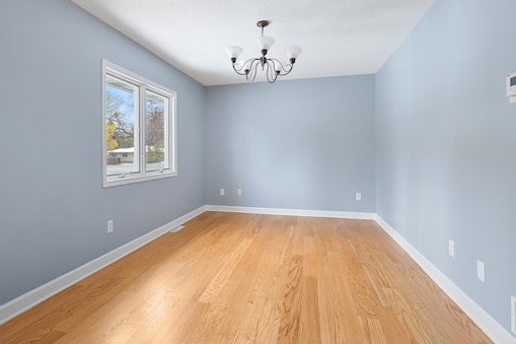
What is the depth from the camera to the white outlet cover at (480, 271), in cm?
167.0
